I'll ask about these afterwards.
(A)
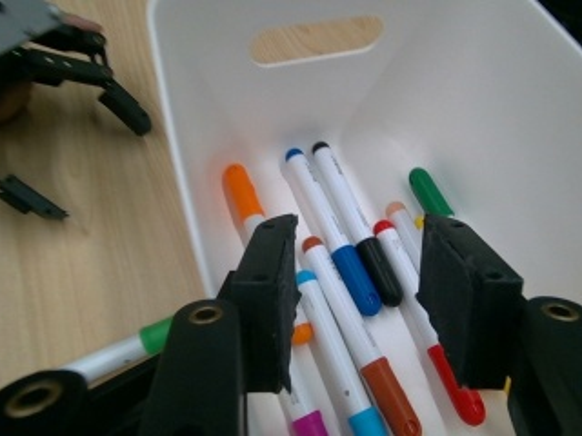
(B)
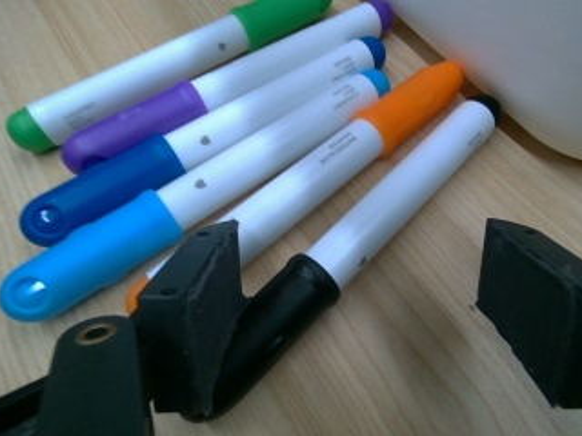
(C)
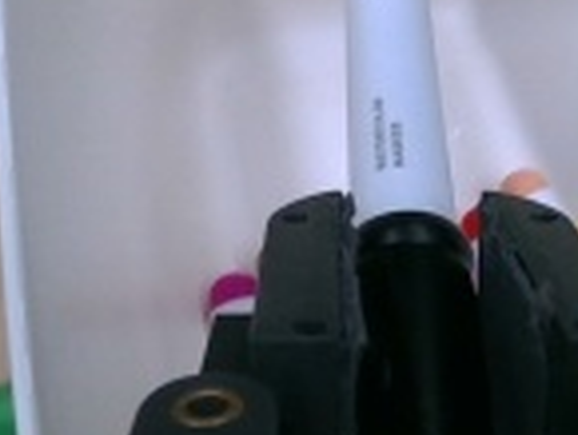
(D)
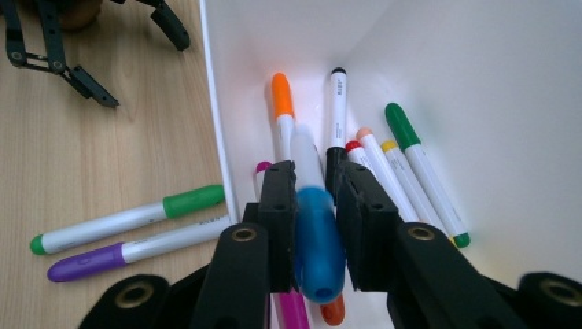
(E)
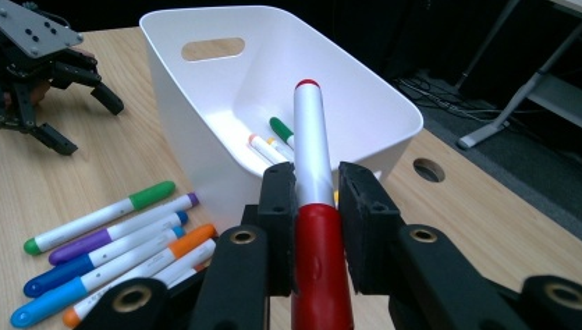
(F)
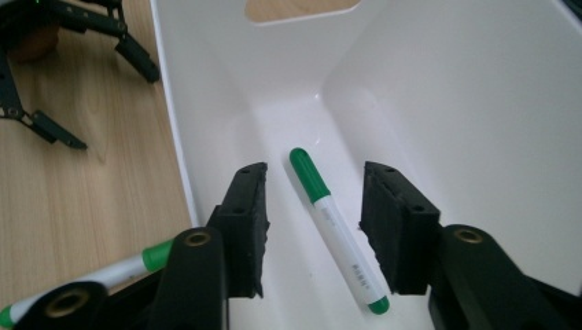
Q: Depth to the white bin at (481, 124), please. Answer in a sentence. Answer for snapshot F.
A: The depth is 19.1 centimeters.
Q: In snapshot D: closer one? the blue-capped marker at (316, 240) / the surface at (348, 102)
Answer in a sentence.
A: The blue-capped marker at (316, 240) is in front.
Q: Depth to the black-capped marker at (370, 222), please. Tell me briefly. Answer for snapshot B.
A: 11.1 centimeters.
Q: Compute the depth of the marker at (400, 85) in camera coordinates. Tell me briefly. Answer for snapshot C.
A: Roughly 12.3 centimeters from the viewpoint.
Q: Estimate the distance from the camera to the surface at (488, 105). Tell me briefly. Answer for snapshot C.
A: 26.9 centimeters, roughly.
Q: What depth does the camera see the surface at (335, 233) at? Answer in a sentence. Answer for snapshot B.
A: That's 11.0 centimeters.
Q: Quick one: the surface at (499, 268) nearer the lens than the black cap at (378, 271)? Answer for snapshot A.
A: yes
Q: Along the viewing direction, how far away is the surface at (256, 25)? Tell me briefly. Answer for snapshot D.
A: Roughly 22.7 centimeters.
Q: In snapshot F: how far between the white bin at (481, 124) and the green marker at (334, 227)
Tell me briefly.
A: About 12.3 centimeters, straight-line.
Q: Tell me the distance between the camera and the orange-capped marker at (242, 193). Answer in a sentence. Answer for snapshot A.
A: It's roughly 27.4 centimeters from the lens.
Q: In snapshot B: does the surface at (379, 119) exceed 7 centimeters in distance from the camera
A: yes
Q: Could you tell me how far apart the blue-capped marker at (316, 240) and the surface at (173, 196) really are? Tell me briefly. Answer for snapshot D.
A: About 16.3 centimeters, straight-line.
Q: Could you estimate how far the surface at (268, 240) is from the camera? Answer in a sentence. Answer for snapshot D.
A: I'd estimate 6.9 centimeters.
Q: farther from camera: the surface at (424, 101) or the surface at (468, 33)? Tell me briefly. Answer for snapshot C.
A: Looks like the surface at (468, 33).
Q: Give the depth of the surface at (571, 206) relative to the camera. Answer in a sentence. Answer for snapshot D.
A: I'd estimate 16.5 centimeters.
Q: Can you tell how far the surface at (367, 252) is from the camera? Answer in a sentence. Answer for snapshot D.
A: It's roughly 7.6 centimeters from the lens.
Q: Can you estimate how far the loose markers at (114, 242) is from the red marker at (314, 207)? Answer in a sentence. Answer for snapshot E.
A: It's about 24.9 centimeters.
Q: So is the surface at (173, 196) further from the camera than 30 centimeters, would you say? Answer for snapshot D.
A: no
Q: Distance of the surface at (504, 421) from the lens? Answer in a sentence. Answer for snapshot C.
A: I'd say 8.5 centimeters.
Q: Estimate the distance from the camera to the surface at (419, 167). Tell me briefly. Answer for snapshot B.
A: Roughly 11.9 centimeters from the viewpoint.
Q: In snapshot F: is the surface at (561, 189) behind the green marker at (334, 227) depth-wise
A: no
